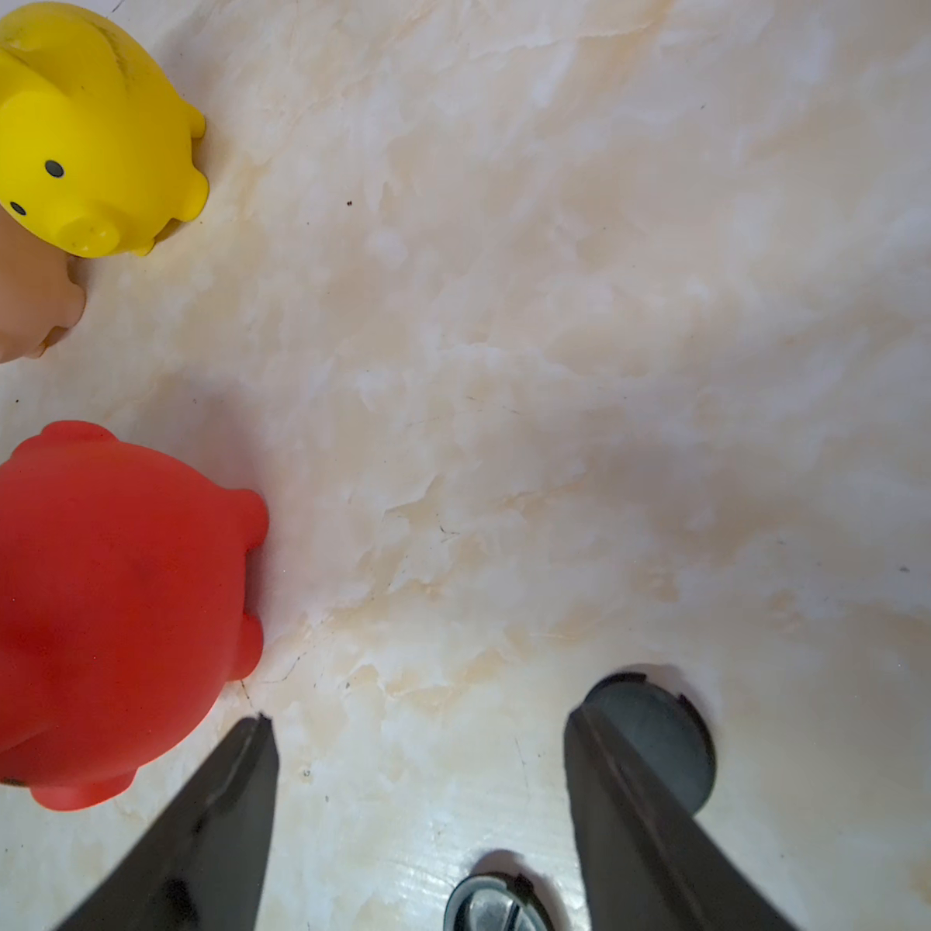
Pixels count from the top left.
How far above or below the gripper's pointing line does the yellow pig sit in the in-hand camera, in meters?
Answer:
Up by 0.104 m
Which way is the yellow pig from the gripper, left or right?
Answer:
Left
How far forward must the end effector still travel before its fingertips come level with the yellow pig, in meters?
Answer:
Around 0.219 m
